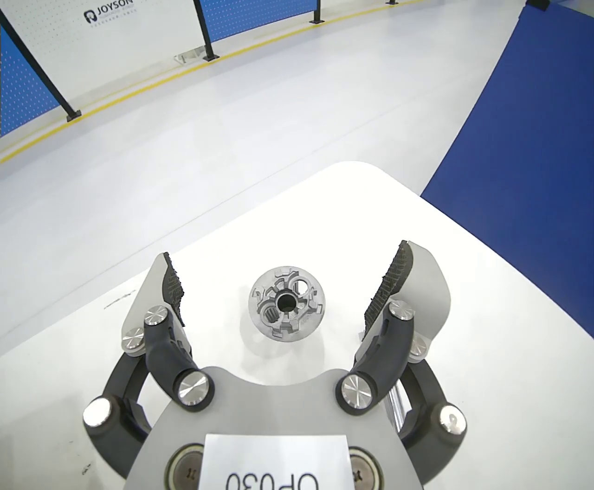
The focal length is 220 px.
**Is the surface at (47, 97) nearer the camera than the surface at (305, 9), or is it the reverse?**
the surface at (47, 97)

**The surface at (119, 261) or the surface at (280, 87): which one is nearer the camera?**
the surface at (119, 261)

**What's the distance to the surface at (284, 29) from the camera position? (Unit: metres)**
about 2.36 m

